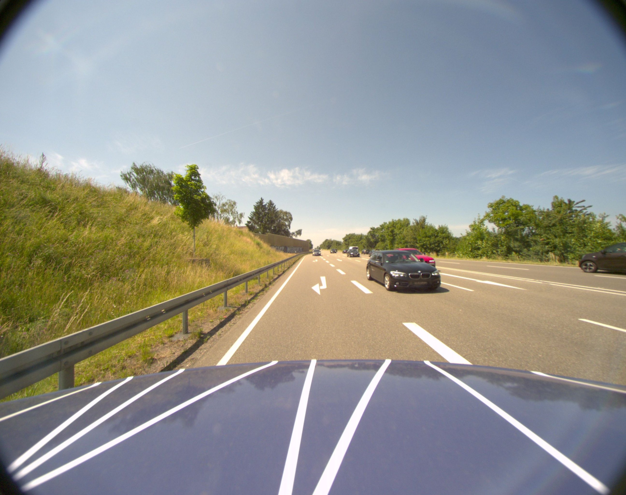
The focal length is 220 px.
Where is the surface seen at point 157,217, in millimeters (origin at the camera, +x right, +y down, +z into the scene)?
(-9558, -1966, 13424)

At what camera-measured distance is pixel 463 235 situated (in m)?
28.7

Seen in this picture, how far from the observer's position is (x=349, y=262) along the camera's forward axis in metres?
24.9

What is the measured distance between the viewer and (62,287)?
19.1 feet

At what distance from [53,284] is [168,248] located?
4861 millimetres

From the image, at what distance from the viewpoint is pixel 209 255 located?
14.0 metres

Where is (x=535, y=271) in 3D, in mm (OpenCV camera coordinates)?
(13251, 1258, 13145)

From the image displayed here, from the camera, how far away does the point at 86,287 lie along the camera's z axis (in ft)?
20.4

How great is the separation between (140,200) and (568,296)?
21734 mm

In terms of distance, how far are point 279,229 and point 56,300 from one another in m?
67.4

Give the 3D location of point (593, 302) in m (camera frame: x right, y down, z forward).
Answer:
(7.73, 1.46, 6.08)

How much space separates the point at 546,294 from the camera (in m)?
7.29

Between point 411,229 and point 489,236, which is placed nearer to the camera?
point 489,236

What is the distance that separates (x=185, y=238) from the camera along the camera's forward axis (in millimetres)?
13480

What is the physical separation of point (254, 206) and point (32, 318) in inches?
2644

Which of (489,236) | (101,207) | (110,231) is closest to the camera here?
(110,231)

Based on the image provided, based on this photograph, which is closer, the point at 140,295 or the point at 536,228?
the point at 140,295

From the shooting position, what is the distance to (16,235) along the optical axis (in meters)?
6.28

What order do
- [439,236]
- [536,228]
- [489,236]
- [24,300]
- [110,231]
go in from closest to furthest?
[24,300], [110,231], [536,228], [489,236], [439,236]

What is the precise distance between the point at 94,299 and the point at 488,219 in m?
32.5

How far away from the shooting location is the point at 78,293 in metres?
5.68

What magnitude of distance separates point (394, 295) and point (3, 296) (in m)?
10.3

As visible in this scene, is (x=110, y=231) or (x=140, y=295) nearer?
(x=140, y=295)
